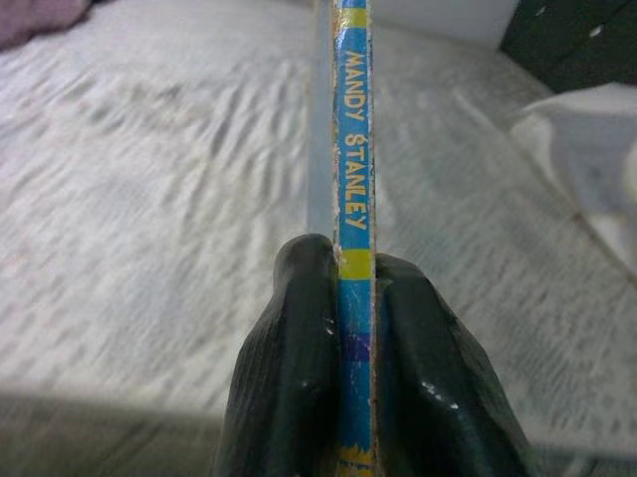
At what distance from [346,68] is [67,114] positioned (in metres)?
0.51

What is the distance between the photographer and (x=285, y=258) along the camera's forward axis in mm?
86

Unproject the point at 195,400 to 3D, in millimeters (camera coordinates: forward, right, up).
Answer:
(253, -78, -104)

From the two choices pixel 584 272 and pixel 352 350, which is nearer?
pixel 352 350

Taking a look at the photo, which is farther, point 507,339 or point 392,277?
point 507,339

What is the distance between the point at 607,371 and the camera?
1.152 ft

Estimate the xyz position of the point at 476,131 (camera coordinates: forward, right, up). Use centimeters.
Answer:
(75.7, 29.2, 19.5)

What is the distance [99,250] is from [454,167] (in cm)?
48.8

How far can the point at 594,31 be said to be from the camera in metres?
0.98

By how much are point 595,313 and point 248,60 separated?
27.32 inches

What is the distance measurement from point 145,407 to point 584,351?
0.36 metres

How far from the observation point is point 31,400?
23.6 centimetres

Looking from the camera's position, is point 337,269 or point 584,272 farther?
point 584,272

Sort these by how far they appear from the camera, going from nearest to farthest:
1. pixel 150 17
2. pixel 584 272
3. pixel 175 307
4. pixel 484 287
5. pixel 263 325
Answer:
pixel 263 325, pixel 175 307, pixel 484 287, pixel 584 272, pixel 150 17

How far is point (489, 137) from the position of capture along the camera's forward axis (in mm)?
749

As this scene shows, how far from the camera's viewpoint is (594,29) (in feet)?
3.21

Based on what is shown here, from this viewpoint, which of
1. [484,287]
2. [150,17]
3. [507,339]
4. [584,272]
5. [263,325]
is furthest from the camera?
[150,17]

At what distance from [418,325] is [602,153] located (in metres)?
0.62

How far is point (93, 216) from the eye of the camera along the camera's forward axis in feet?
1.18

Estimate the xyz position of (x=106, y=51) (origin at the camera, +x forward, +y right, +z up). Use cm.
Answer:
(66.0, -34.9, 30.1)

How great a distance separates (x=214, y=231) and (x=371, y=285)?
1.068ft

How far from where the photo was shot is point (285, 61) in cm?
81.9

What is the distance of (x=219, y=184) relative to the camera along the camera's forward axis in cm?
44.0
